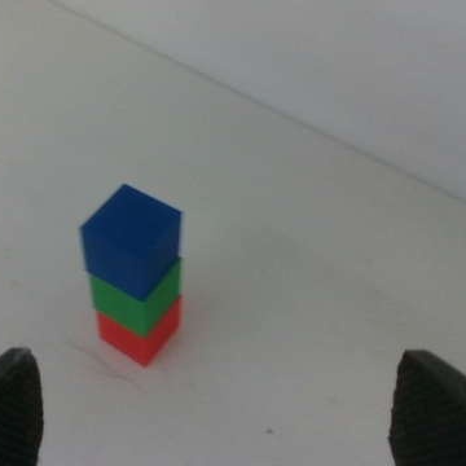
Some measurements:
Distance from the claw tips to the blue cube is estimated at 10.8 in.
